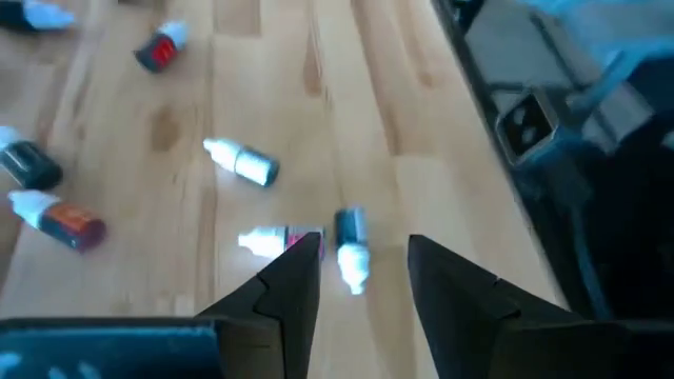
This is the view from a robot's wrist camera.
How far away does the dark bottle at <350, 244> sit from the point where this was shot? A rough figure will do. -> I'd estimate 19 centimetres.
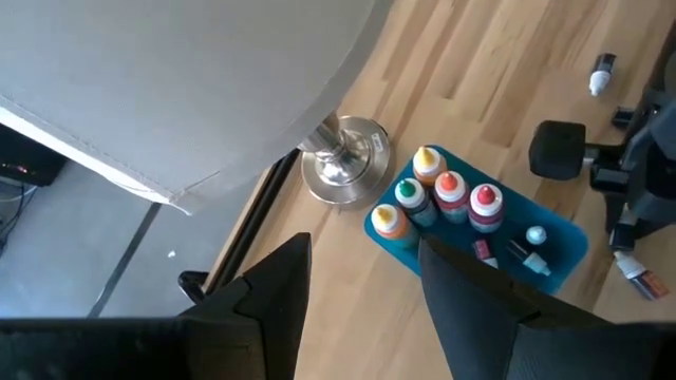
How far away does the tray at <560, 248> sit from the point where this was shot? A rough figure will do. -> I'd estimate 33 centimetres.
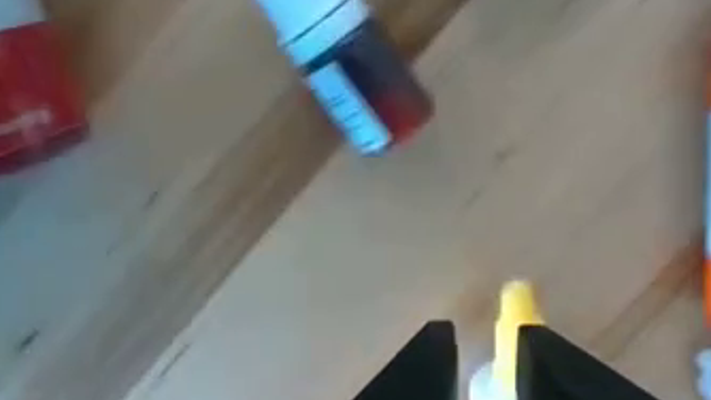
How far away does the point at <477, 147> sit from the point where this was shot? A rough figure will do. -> I'd estimate 16 centimetres.
